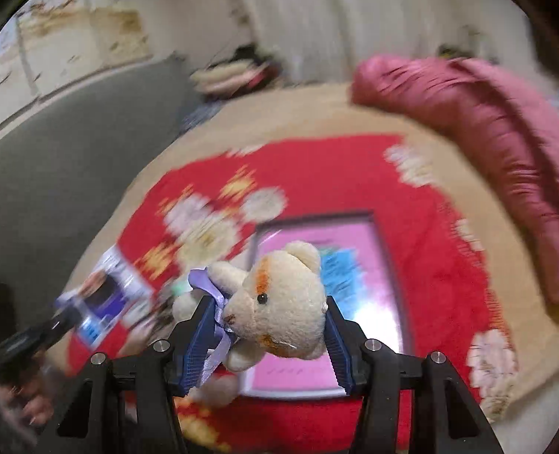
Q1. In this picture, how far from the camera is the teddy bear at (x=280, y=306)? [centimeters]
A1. I'd estimate 9.8 centimeters.

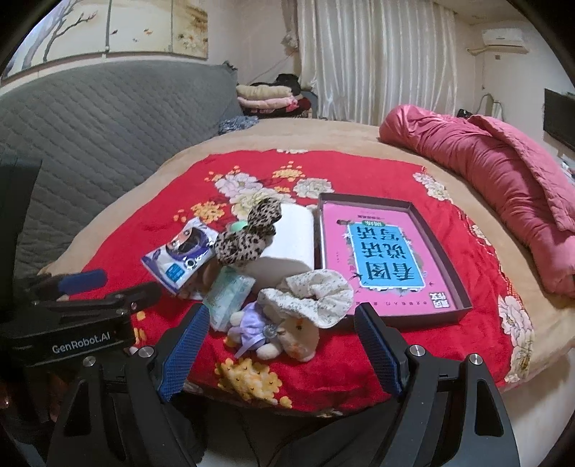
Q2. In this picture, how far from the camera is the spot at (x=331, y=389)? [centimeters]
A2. I'd estimate 20.6 centimeters.

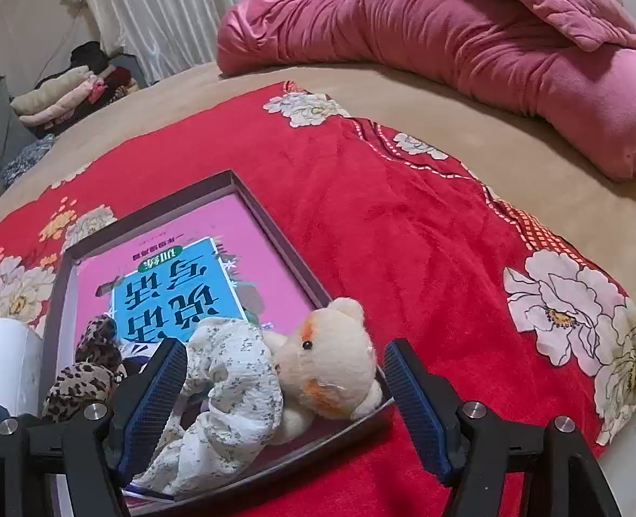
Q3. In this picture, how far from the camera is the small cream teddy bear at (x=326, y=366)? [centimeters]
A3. I'd estimate 14.3 centimeters.

